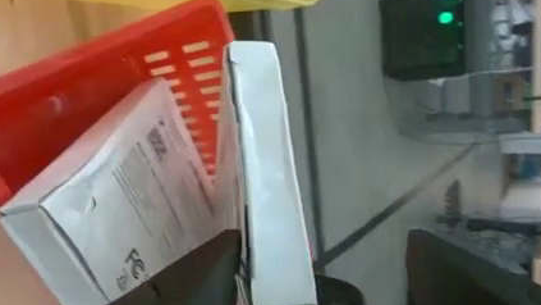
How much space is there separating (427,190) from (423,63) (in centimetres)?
109.8

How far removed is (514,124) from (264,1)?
2751mm

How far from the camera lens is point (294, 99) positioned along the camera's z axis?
1.840 meters

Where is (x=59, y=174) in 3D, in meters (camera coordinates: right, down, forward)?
(-0.059, 0.006, 0.119)

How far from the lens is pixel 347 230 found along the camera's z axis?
2190mm

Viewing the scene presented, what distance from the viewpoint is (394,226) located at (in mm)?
2682

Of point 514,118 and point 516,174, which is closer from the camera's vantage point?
point 514,118

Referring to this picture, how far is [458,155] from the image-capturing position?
141.63 inches

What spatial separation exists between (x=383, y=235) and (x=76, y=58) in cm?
257.9

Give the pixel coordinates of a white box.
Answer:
(175,215)

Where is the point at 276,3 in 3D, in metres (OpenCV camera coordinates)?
(0.003, -0.074, 0.211)

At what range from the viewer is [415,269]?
98 millimetres

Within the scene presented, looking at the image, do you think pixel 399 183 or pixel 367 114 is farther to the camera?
pixel 399 183

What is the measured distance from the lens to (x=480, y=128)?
2.610 m

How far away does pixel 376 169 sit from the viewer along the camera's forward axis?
247.1 centimetres

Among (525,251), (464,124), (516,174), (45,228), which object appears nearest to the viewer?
(45,228)

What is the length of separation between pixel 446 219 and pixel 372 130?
1.407m

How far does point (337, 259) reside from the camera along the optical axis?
210.0 cm
